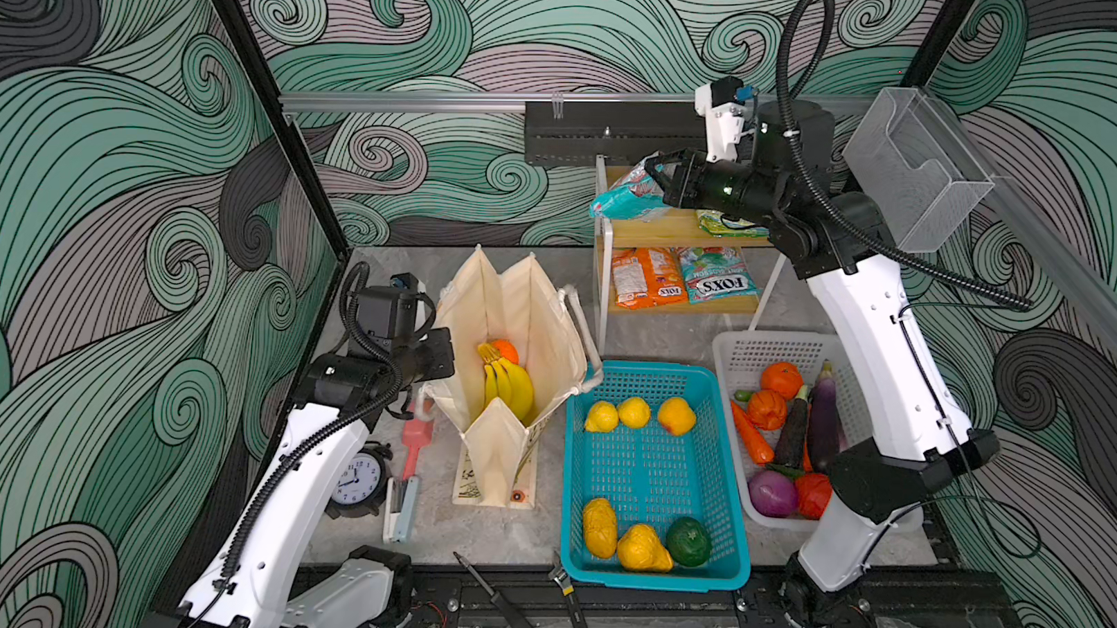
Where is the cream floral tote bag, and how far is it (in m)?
(522, 342), 1.043 m
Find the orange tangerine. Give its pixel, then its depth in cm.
(505, 348), 98.2 cm
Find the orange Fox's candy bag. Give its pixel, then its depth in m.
(642, 277), 0.933 m
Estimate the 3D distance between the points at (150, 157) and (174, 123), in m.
0.072
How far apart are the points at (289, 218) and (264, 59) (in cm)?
30.2
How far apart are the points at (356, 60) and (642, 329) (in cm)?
76.6
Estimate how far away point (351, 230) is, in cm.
123.5
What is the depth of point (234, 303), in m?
0.878
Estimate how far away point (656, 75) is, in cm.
94.6
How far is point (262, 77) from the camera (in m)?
0.917
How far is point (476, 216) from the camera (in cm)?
124.5
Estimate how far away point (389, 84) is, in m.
0.958
